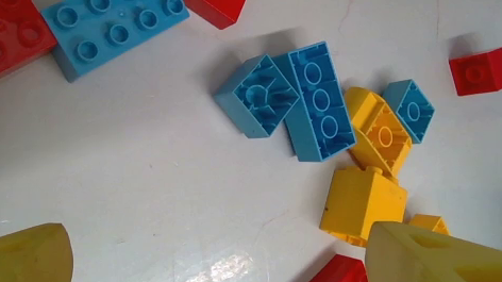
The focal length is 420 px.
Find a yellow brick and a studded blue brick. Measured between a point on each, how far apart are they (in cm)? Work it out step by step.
Yellow brick: pixel (363, 198), depth ≈ 23.7 cm
Studded blue brick: pixel (105, 20), depth ≈ 18.4 cm
Gap across the image ≈ 16.2 cm
Depth gap = 23.7 - 18.4 = 5.3 cm
Straight-line distance = √(gap across the image² + depth gap²) = √(16.2² + 5.3²) = 17.0 cm
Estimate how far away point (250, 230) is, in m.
0.228
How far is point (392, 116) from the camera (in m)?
0.266
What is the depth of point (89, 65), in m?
0.177
